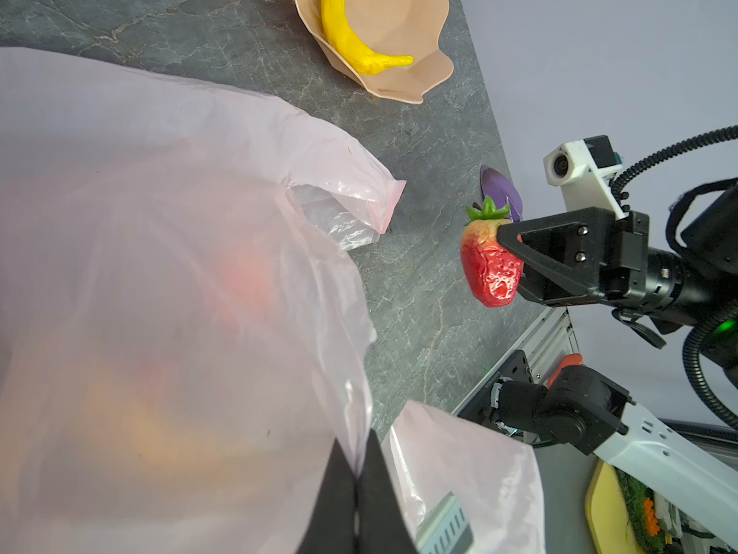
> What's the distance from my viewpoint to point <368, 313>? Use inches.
~14.0 in
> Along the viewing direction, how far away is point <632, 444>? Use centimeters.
~34.1 cm
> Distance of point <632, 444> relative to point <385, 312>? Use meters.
~0.279 m
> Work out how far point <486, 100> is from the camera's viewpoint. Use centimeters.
~59.5 cm
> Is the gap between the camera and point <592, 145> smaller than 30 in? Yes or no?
yes
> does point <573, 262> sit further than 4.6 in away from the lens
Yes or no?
yes
